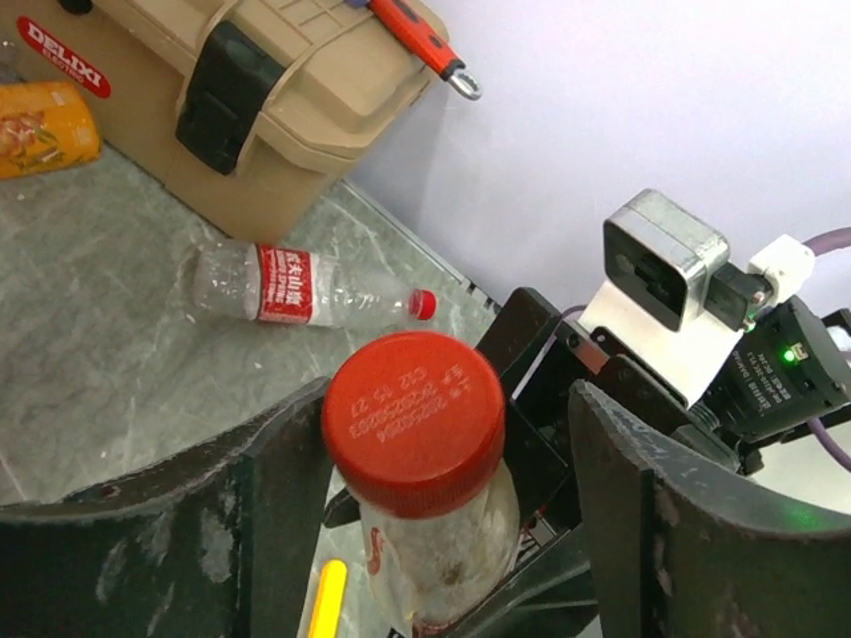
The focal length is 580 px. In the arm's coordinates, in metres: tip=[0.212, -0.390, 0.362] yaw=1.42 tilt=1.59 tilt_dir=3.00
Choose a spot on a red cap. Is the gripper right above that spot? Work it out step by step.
Red cap: at (414, 411)
Spot straight below the gripper: (155, 632)
Error right in the image: about -0.018 m, ignoring height (the point only appears right of the landing spot because of the viewpoint)
Error up in the image: about -0.020 m, ignoring height (the point only appears above the landing spot because of the viewpoint)
Image right, in the arm's axes = (cos(yaw), sin(yaw)) = (cos(1.42), sin(1.42)) = (0.150, 0.989)
Image up, in the arm's axes = (-sin(yaw), cos(yaw)) = (-0.989, 0.150)
Move = error right * image right + error up * image up = -0.018 * (0.150, 0.989) + (-0.020) * (-0.989, 0.150) = (0.017, -0.021) m
Goal = tip + move = (0.212, -0.390) + (0.017, -0.021) = (0.229, -0.411) m
Distance to move = sqrt(0.017^2 + (-0.021)^2) = 0.027 m
Lined up (within 0.02 m)? 0.027 >= 0.02, so no
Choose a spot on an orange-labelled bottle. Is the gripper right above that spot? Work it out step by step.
Orange-labelled bottle: at (7, 132)
Spot straight below the gripper: (155, 632)
Error right in the image: about -0.215 m
Error up in the image: about 0.280 m
Image right, in the arm's axes = (cos(yaw), sin(yaw)) = (cos(1.42), sin(1.42)) = (0.150, 0.989)
Image up, in the arm's axes = (-sin(yaw), cos(yaw)) = (-0.989, 0.150)
Move = error right * image right + error up * image up = -0.215 * (0.150, 0.989) + 0.280 * (-0.989, 0.150) = (-0.309, -0.171) m
Goal = tip + move = (0.212, -0.390) + (-0.309, -0.171) = (-0.097, -0.561) m
Distance to move = sqrt((-0.309)^2 + (-0.171)^2) = 0.353 m
Lined up (within 0.02 m)? 0.353 >= 0.02, so no
